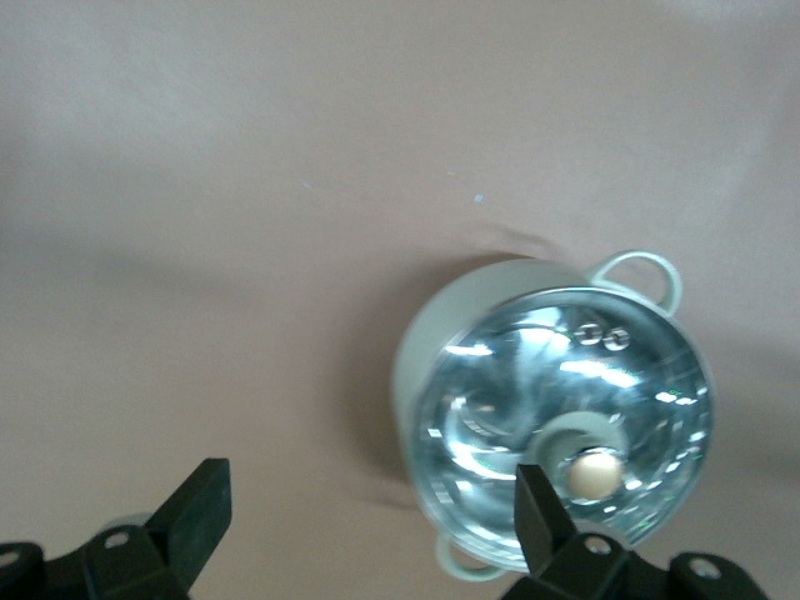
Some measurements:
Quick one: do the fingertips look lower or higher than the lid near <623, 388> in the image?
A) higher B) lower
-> B
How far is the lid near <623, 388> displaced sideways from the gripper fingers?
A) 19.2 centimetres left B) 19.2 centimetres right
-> B
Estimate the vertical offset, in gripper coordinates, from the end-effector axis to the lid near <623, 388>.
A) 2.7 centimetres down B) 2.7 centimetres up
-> A
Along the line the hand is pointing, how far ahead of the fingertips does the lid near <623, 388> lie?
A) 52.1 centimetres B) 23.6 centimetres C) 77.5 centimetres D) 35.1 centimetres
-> B
